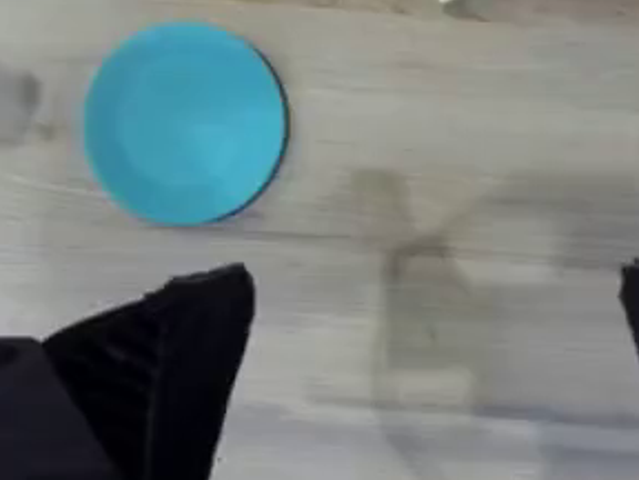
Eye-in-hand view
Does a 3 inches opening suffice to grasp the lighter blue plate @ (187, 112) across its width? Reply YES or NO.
NO
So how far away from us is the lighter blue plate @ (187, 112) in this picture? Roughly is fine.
approx. 18 inches
